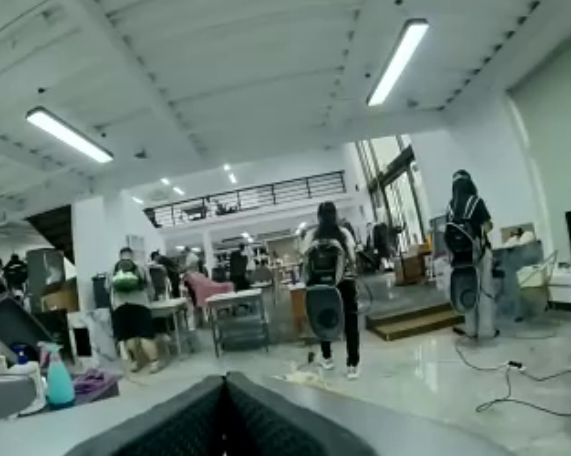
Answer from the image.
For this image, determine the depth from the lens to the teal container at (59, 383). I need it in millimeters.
The teal container at (59, 383) sits about 567 mm away.
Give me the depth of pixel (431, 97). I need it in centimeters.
It's roughly 342.6 cm from the lens.
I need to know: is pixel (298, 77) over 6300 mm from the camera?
No.
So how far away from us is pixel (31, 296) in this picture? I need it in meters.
Estimated at 3.327 m.
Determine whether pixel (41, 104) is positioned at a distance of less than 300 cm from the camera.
Yes.
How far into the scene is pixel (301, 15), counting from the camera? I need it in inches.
Close to 70.9 in.
